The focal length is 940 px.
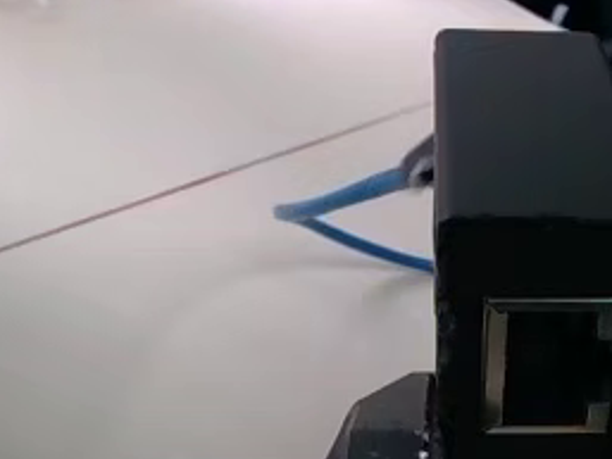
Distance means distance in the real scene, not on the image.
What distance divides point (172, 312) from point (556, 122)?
211 millimetres

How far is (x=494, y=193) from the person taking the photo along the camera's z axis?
81mm

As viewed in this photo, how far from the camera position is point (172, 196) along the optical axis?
13.41 inches

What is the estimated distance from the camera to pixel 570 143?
0.088 meters

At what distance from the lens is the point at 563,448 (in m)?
0.082

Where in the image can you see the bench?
(356,215)

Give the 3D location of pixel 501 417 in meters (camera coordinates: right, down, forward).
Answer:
(0.018, 0.017, 0.082)

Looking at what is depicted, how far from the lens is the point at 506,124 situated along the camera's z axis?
92 millimetres

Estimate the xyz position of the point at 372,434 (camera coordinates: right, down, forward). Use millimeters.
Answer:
(6, 18, 80)

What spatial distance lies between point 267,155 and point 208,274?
8.9cm

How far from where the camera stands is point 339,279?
330 millimetres

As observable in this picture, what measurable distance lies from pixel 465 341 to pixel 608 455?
17 millimetres

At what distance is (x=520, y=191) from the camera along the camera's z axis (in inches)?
3.19

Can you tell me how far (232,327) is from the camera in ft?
0.957

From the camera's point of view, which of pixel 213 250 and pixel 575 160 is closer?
pixel 575 160
